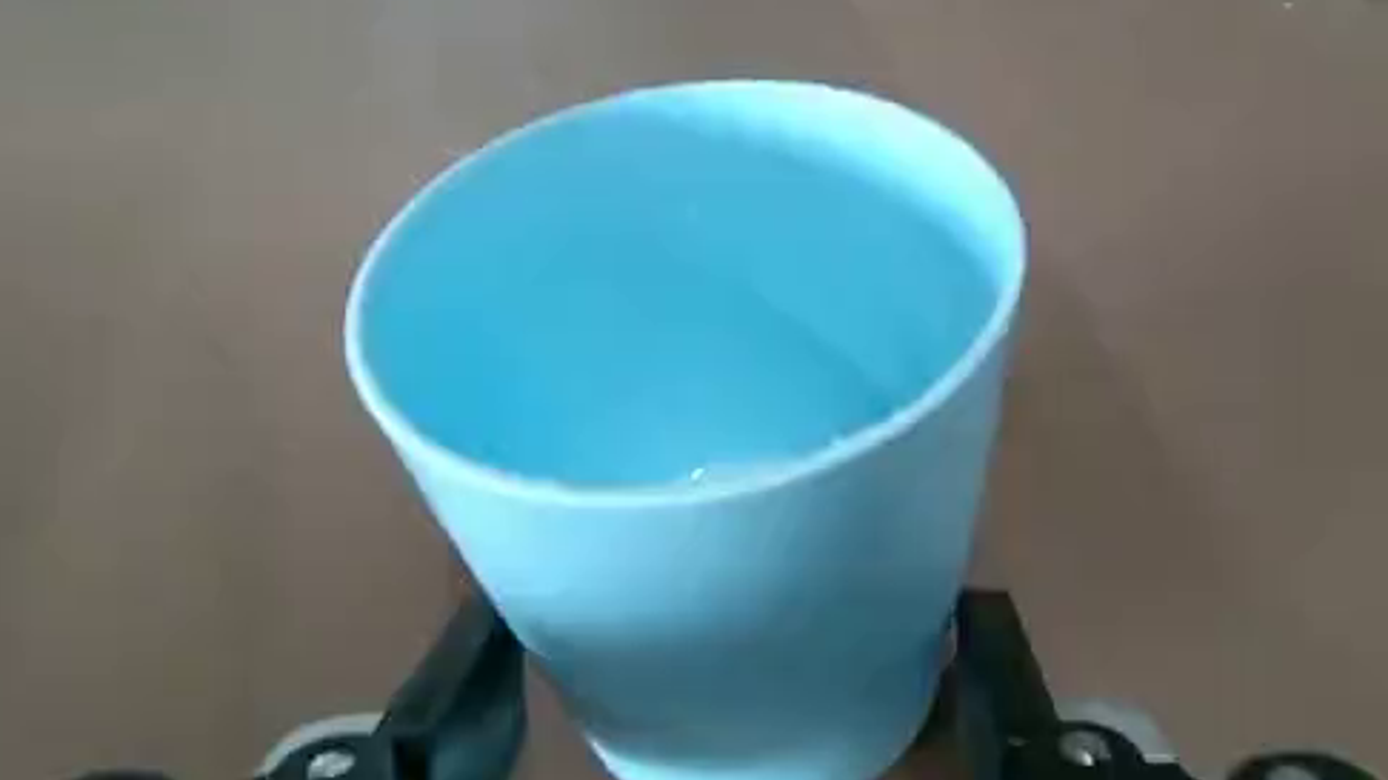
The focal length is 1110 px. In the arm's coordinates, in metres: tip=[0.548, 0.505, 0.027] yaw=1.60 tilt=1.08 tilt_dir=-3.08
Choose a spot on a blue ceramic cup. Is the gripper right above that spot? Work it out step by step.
Blue ceramic cup: pixel (678, 341)
Where the gripper would land: (762, 725)
Offset right in the image ≈ -0.009 m
Offset up in the image ≈ 0.036 m
Image right, in the arm's axes = (cos(yaw), sin(yaw)) = (cos(1.60), sin(1.60)) = (-0.029, 1.000)
Image up, in the arm's axes = (-sin(yaw), cos(yaw)) = (-1.000, -0.029)
Move = offset right * image right + offset up * image up = -0.009 * (-0.029, 1.000) + 0.036 * (-1.000, -0.029) = (-0.036, -0.010) m
Target = tip + move = (0.548, 0.505) + (-0.036, -0.010) = (0.512, 0.495) m
Distance to move = sqrt((-0.036)^2 + (-0.010)^2) = 0.037 m
Lined up (within 0.02 m)? 0.037 >= 0.02, so no
